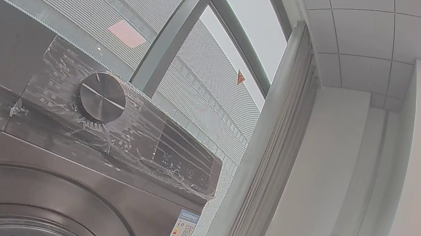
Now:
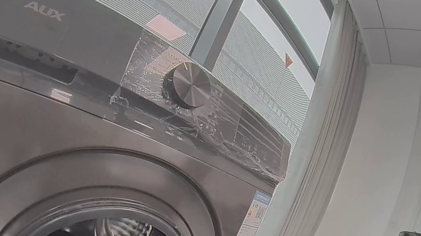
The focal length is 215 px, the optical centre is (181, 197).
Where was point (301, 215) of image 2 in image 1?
[245, 228]
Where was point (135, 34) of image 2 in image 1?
[45, 43]
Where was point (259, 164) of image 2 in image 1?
[182, 182]
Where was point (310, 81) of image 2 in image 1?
[260, 98]
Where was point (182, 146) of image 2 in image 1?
[93, 163]
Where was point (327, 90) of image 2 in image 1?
[276, 109]
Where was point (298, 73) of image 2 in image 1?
[252, 90]
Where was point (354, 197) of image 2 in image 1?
[298, 211]
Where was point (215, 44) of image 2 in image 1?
[167, 56]
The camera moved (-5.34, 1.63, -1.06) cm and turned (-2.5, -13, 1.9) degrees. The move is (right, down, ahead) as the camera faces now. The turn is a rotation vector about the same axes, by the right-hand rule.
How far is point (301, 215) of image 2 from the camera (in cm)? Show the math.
Same point in image 1: (245, 228)
Lens distortion: too large to triangulate
Estimated depth ≈ 175.7 cm
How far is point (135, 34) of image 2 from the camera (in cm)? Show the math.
Same point in image 1: (45, 43)
Lens distortion: too large to triangulate
Estimated depth ≈ 20.6 cm
